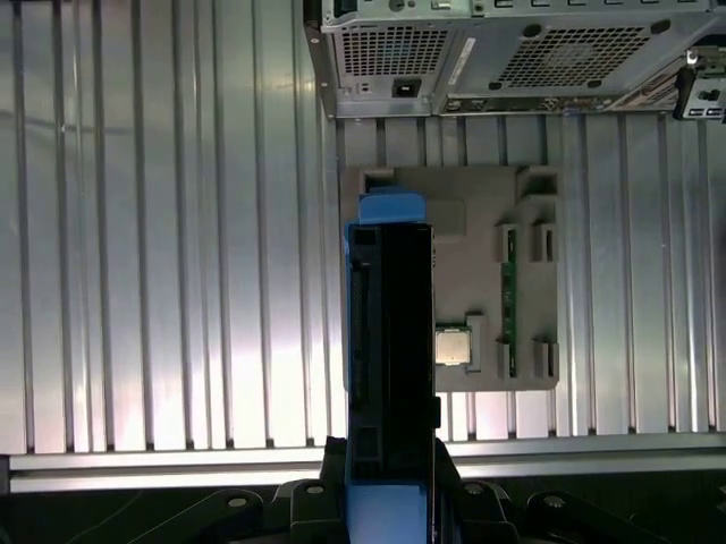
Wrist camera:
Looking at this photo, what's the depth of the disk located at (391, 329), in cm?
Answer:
Close to 12.4 cm.
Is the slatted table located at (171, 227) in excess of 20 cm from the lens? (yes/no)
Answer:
Yes
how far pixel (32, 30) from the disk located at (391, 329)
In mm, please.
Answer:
approx 526 mm
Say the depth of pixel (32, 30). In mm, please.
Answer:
Around 438 mm.
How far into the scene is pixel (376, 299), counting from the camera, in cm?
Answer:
I'd estimate 12.4 cm.
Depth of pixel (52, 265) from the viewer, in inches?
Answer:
Depth: 17.2 in.
